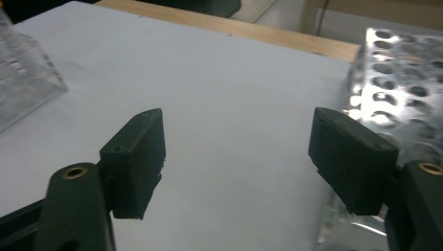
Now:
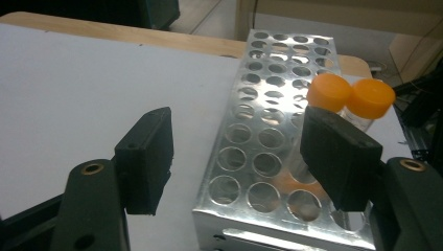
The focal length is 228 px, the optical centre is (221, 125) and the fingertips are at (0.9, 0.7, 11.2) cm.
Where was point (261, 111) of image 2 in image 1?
[408, 121]
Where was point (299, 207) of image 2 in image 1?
out of view
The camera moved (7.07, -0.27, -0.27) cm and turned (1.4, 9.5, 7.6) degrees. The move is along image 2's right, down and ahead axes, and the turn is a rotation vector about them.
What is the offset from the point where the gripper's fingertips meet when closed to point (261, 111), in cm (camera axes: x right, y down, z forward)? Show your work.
Match in image 1: (408, 121)
Lens distortion: small
Corrected for the turn = (408, 121) rotated by (-1.4, -9.5, -7.6) degrees = (350, 107)
Disparity in x = 350 − 261 = 89 px
Pixels from centre = 350 − 221 = 129 px
Depth = (focal length × move right − pixels from centre × move ahead) ÷ disparity = (228 × 7.07 − 129 × (-0.27)) ÷ 89 = (1611.96 − (-34.83)) ÷ 89 = 1646.79 ÷ 89 = 18.5 cm
Right of the camera = (x − centre x) × depth ÷ focal length = (261 − 221) × 18.5 ÷ 228 = 3.2 cm
Down from the camera = (y − centre y) × depth ÷ focal length = (111 − 125) × 18.5 ÷ 228 = -1.1 cm
Offset = (right, down, depth) − fingertips = (3.2, -1.1, 18.5) − (0.9, 0.7, 11.2) = (2.3, -1.8, 7.3) cm
If I closed now, would that point be between the fingertips? no
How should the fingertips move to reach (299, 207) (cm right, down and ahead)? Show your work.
Match in image 1: out of view, so can't triangulate
Depth by eye ≈ 12.9 cm
Right of the camera = (x − centre x) × depth ÷ focal length = (299 − 221) × 12.9 ÷ 228 = 4.4 cm
Down from the camera = (y − centre y) × depth ÷ focal length = (207 − 125) × 12.9 ÷ 228 = 4.6 cm
Offset = (right, down, depth) − fingertips = (4.4, 4.6, 12.9) − (0.9, 0.7, 11.2) = (3.5, 3.9, 1.7) cm
If I closed now, would that point be between the fingertips? no
